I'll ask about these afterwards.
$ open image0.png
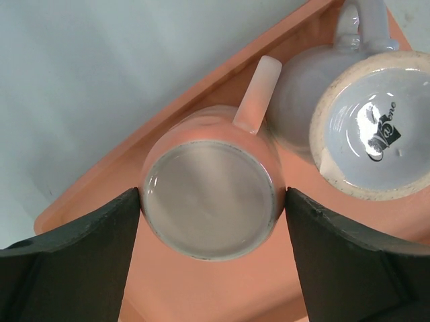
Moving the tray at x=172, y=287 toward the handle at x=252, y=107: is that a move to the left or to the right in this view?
right
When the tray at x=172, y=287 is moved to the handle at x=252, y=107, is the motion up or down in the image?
up
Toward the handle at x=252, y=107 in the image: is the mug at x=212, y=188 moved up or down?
up
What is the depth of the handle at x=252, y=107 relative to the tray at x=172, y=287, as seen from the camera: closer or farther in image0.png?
closer
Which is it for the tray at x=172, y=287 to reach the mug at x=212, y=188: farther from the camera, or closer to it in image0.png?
closer
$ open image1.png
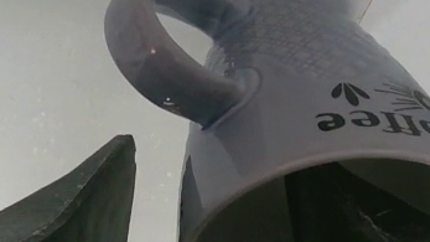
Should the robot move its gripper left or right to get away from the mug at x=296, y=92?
left
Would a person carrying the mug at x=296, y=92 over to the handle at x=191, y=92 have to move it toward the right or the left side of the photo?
left
